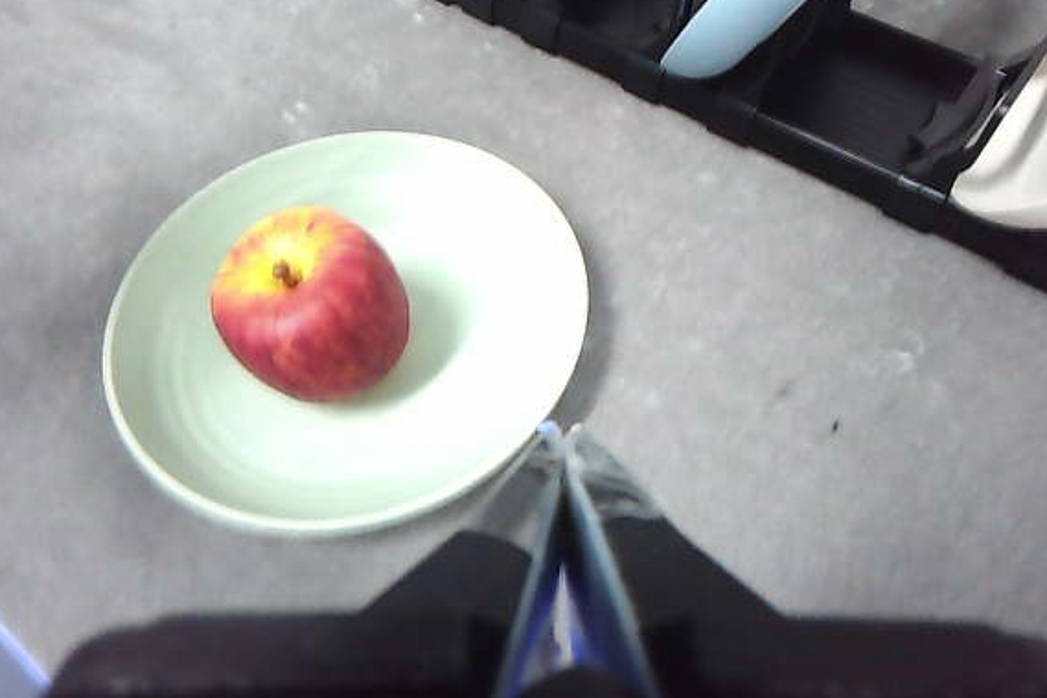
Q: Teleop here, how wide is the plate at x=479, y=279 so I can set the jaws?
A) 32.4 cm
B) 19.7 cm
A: B
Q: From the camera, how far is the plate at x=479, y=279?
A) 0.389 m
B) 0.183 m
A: A
